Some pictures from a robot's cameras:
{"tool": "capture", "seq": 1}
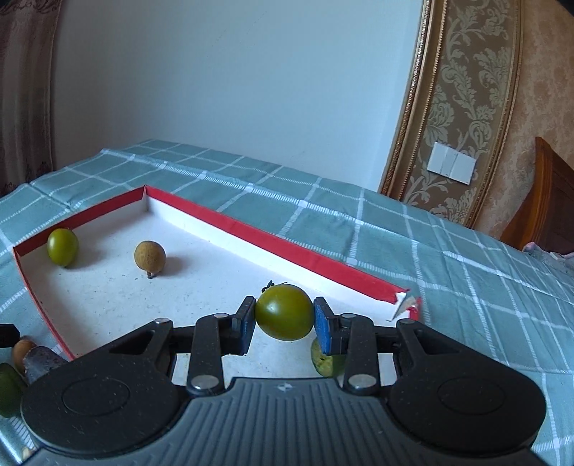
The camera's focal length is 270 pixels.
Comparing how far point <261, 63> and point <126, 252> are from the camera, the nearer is point <126, 252>.
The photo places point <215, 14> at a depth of 559 mm.
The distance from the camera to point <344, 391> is 54 mm.
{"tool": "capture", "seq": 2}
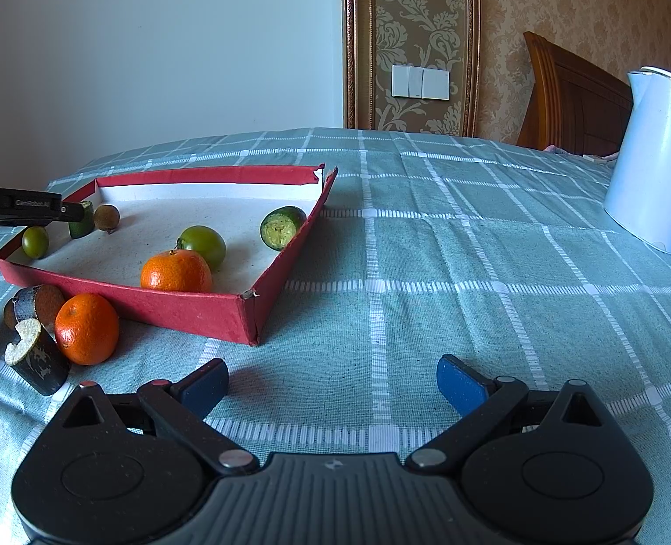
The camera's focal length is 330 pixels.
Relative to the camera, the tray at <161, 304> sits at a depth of 159 mm.
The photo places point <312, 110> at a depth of 830 mm.
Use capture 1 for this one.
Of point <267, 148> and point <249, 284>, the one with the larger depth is point <267, 148>.
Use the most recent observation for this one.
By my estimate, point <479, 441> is 59 mm from the camera.
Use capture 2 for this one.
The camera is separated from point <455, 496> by 44 mm.
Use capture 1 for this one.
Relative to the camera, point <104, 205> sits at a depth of 248 mm.
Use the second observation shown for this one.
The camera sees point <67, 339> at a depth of 134 mm.
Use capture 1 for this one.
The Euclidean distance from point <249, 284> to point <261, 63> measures 675 mm.
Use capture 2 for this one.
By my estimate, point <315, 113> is 836 mm from the camera.
